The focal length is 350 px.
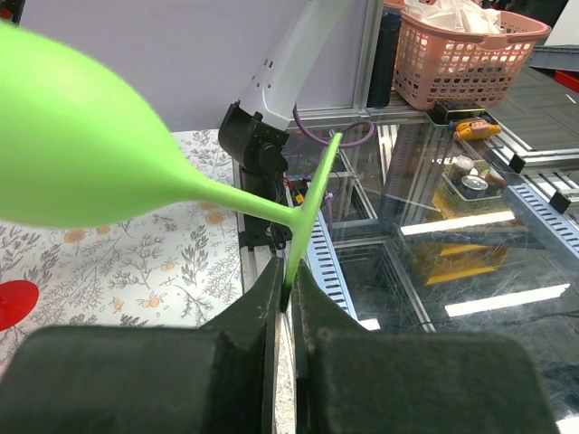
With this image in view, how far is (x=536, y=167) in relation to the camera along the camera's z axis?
25.30 inches

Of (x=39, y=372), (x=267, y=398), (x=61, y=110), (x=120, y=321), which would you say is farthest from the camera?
(x=120, y=321)

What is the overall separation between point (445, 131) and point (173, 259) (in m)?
0.61

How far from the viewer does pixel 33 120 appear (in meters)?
0.11

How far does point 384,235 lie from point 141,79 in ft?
1.87

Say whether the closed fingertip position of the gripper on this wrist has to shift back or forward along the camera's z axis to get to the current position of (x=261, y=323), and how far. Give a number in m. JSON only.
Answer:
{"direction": "back", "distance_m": 0.068}

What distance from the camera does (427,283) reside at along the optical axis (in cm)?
45.6

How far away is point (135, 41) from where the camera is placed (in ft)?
2.16

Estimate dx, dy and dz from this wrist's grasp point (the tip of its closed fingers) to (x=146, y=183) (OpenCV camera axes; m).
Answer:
(-0.052, -0.033, -0.015)

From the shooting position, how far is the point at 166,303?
0.43 m

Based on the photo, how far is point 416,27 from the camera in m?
0.71

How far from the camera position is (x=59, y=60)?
0.12m

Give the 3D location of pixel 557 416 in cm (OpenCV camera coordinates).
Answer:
(26.0, 19.1, 34.1)

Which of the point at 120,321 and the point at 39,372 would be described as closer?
the point at 39,372

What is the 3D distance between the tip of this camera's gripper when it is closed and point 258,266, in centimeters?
32.9

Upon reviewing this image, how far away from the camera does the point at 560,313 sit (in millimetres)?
427

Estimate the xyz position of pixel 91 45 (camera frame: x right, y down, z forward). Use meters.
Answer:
(-0.375, -0.331, 0.651)

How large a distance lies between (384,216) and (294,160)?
0.21m

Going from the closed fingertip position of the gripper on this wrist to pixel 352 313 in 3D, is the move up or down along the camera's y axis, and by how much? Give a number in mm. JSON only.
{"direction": "down", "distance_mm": 91}

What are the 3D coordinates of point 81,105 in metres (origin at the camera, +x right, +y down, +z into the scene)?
(-0.070, -0.039, 0.116)

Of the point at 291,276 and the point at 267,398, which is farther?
the point at 291,276

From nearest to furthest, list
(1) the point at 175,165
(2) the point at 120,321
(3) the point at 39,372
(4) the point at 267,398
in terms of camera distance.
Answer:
(3) the point at 39,372 < (4) the point at 267,398 < (1) the point at 175,165 < (2) the point at 120,321

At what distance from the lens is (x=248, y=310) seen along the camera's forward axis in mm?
89

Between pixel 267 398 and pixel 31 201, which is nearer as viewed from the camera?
pixel 267 398

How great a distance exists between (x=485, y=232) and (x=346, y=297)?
9.97 inches

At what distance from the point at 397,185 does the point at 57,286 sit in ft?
1.74

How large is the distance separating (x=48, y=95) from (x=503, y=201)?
639 mm
